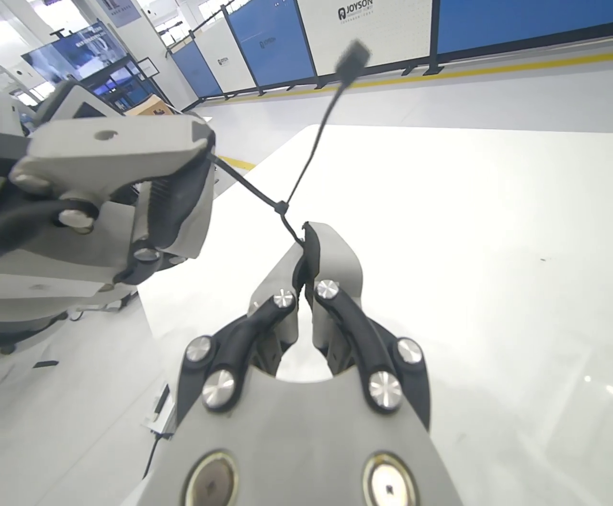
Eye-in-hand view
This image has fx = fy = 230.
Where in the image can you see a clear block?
No clear block in view, so I can't say.
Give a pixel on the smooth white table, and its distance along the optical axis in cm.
(480, 231), 25.2 cm
